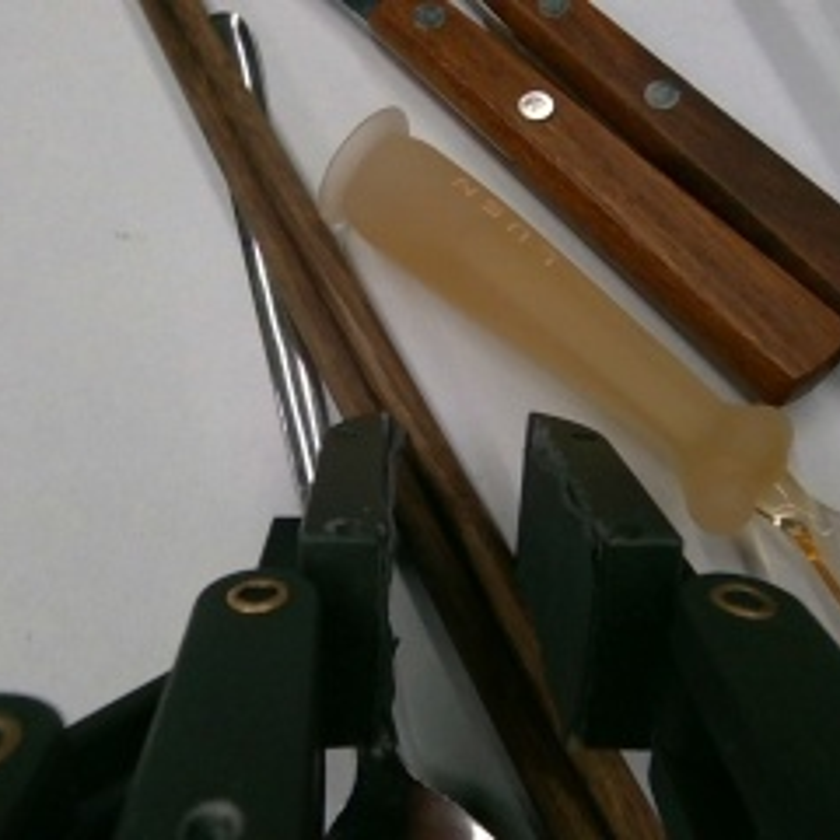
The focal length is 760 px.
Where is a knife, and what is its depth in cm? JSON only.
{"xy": [740, 306], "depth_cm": 11.1}
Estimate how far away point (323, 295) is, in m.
0.122
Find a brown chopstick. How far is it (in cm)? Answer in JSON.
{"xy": [589, 803], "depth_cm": 8.4}
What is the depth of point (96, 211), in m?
0.130
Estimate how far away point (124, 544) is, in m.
0.110
